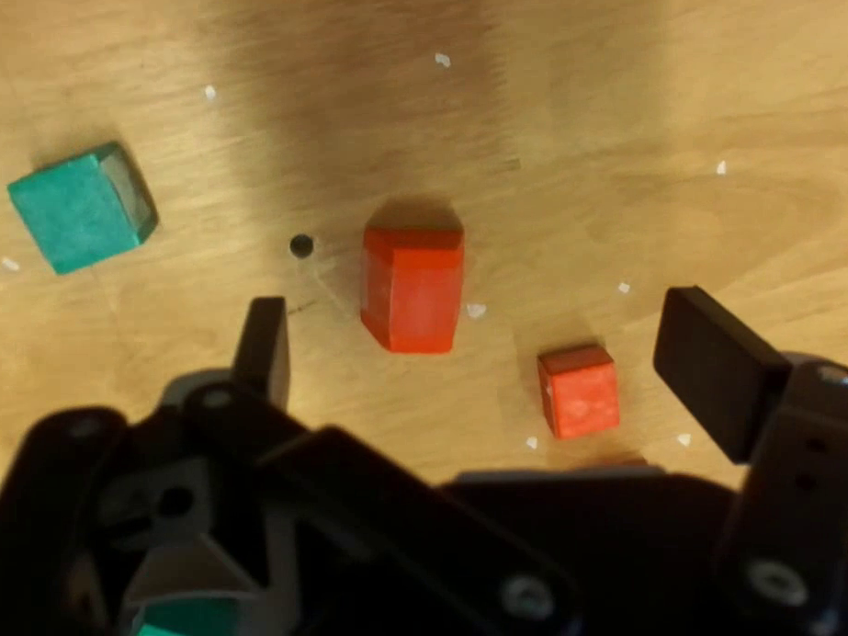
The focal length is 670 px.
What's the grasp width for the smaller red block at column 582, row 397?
1.2 in, roughly.
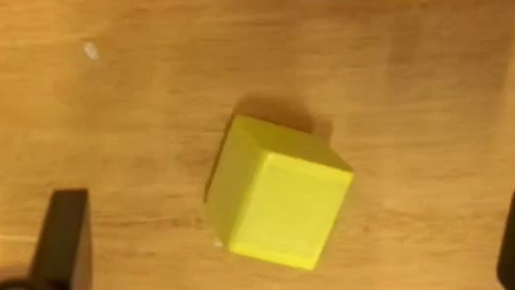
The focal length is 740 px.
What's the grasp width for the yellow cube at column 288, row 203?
1.6 in, roughly.
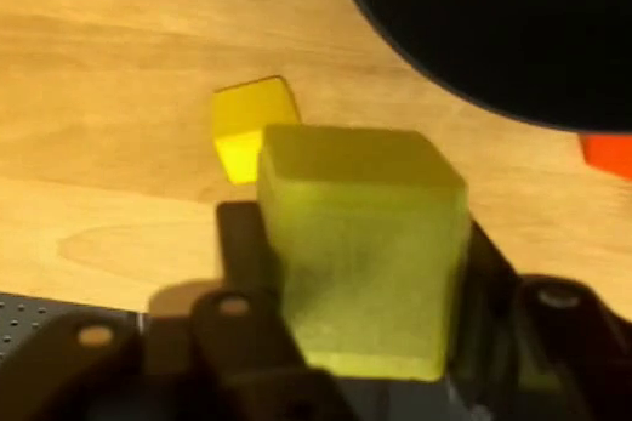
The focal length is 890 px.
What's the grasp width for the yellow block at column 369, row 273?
1.2 in, roughly.
